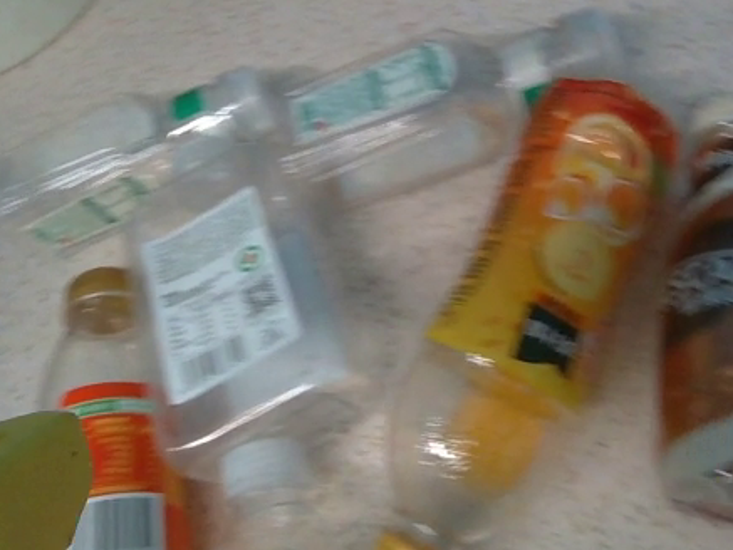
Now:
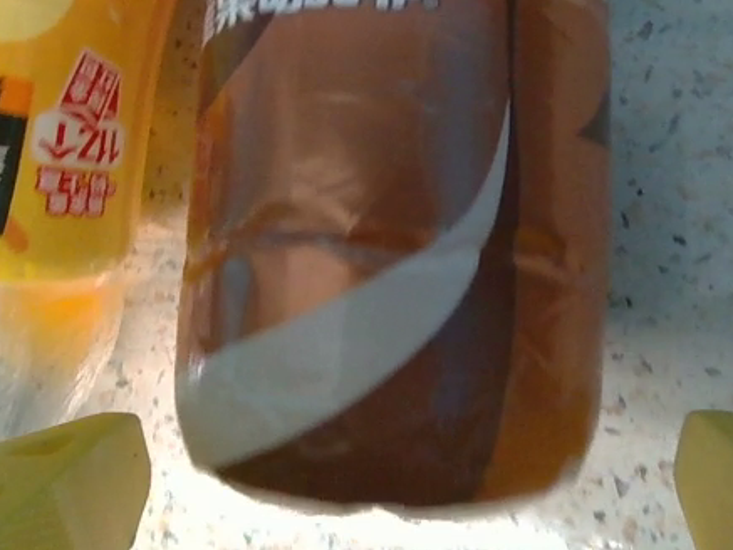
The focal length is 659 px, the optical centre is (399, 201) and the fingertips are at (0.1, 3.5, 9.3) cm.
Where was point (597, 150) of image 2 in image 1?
out of view
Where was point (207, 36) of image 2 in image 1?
[691, 308]
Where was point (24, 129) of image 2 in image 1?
[581, 336]
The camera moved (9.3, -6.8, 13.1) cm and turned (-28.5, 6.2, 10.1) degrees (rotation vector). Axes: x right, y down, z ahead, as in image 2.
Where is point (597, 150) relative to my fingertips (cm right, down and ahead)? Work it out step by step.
Same point in image 1: out of view, so can't triangulate
Estimated depth ≈ 7.8 cm
Right of the camera = (x − centre x) × depth / focal length = (597 − 399) × 7.8 / 659 = 2.3 cm
Down from the camera = (y − centre y) × depth / focal length = (150 − 201) × 7.8 / 659 = -0.6 cm
From the fingertips = (right, down, depth) − fingertips = (2.3, -0.6, 7.8) − (0.1, 3.5, 9.3) = (2.2, -4.1, -1.5) cm
Would the fingertips close on that exact spot? no
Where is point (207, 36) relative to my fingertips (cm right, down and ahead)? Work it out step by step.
Same point in image 1: (691, 308)
Lens distortion: small
Without the rotation = (691, 308) rotated by (28.5, -6.2, -10.1) degrees = (608, -75)
Parallax in x = 608 − 207 = 401 px
Pixels from centre = 608 − 399 = 209 px
Depth = (focal length × move right − pixels from centre × move ahead) / parallax = (659 × 9.3 − 209 × 13.1) / 401 = (6128.7 − 2737.9) / 401 = 3390.8 / 401 = 8.5 cm
Right of the camera = (x − centre x) × depth / focal length = (207 − 399) × 8.5 / 659 = -2.5 cm
Down from the camera = (y − centre y) × depth / focal length = (36 − 201) × 8.5 / 659 = -2.1 cm
From the fingertips = (right, down, depth) − fingertips = (-2.5, -2.1, 8.5) − (0.1, 3.5, 9.3) = (-2.6, -5.6, -0.8) cm
Would the fingertips close on that exact spot? no
